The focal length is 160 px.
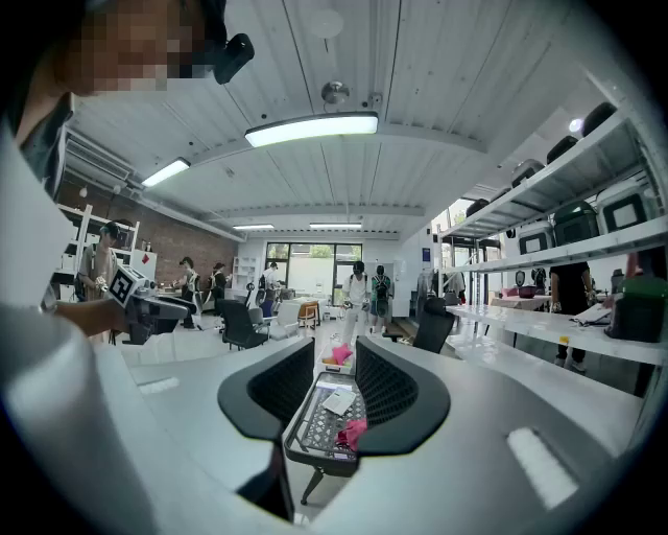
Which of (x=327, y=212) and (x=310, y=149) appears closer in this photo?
(x=310, y=149)

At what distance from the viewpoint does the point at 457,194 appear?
1.95 m

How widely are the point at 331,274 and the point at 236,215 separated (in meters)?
3.14

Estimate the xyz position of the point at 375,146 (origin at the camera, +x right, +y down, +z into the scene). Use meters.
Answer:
(0.499, -1.415, 1.658)

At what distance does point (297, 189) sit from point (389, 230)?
313.4cm

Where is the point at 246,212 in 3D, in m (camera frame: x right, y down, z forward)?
(-2.127, -1.176, 3.418)

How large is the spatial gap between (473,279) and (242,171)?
7.38 meters

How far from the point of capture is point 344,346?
2094 mm

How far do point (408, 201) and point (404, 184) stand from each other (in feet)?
2.02

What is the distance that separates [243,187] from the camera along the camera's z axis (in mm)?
2567

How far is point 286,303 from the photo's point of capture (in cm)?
264.1

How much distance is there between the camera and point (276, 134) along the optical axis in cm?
111.4

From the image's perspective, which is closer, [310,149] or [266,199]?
[310,149]

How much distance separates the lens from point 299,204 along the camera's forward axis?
10.717ft

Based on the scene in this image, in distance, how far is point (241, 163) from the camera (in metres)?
1.93

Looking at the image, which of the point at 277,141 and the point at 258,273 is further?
the point at 258,273

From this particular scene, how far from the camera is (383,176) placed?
2224 millimetres

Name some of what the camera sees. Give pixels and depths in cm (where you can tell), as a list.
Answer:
- calculator (338, 400): 63.7 cm
- cloth (351, 433)
